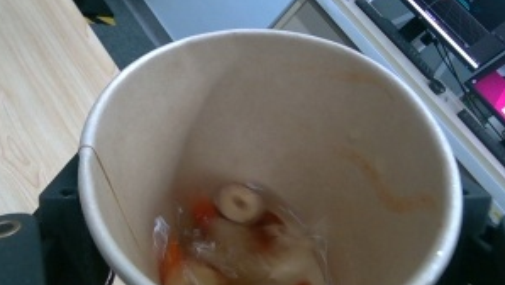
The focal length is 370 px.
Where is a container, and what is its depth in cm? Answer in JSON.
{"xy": [263, 107], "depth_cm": 11.8}
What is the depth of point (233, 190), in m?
0.140
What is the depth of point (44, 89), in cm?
42.2
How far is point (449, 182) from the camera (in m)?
0.070
